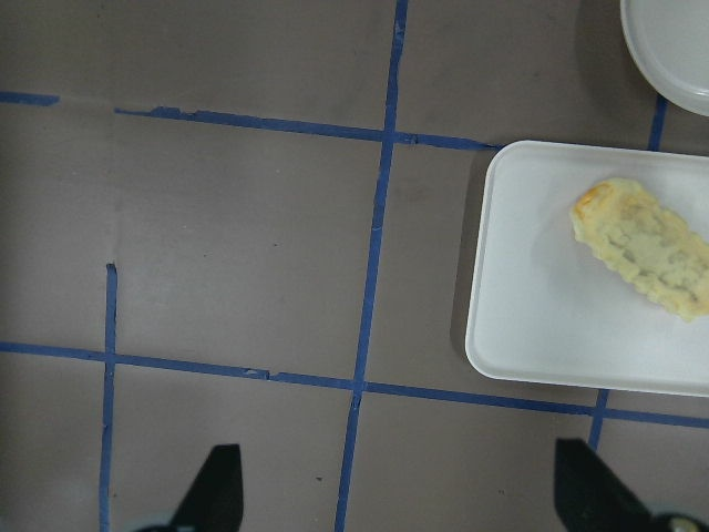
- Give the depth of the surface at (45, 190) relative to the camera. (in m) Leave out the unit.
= 0.478
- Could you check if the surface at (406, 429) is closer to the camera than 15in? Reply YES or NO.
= NO
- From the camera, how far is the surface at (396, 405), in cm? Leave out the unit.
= 50.1
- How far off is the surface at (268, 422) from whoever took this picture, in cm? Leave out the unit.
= 50.7
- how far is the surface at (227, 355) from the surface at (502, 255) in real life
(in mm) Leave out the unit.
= 277
